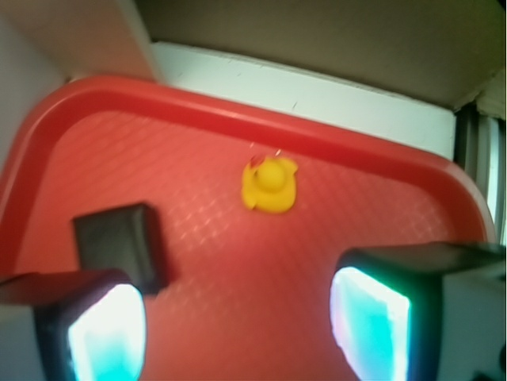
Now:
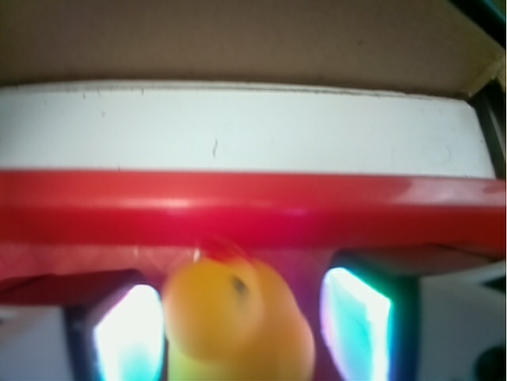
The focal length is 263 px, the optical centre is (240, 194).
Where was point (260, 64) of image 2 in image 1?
[329, 65]
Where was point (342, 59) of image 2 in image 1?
[375, 72]
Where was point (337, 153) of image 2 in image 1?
[358, 123]
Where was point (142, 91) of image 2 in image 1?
[261, 66]
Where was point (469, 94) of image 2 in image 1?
[454, 108]
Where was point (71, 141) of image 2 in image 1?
[221, 86]
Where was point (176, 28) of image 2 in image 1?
[291, 40]
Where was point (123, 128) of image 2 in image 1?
[249, 85]
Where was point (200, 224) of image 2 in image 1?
[284, 137]
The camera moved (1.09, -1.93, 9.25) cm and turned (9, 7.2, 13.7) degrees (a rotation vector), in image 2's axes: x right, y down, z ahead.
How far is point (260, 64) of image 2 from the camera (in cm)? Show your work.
In image 1: (329, 65)
Lens distortion: small
Without the rotation = (329, 65) rotated by (-9, -7.2, -13.7) degrees = (264, 103)
Parallax in y = 103 − 64 = 39 px
Pixels from centre = 103 − 194 = -91 px
Depth = (focal length × move down − pixels from centre × move ahead) ÷ parallax = (263 × (-1.93) − (-91) × 9.25) ÷ 39 = (-507.59 − (-841.75)) ÷ 39 = 334.16 ÷ 39 = 8.6 cm
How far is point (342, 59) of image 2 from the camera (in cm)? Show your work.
In image 1: (375, 72)
Lens distortion: too large to triangulate
Depth ≈ 9.3 cm
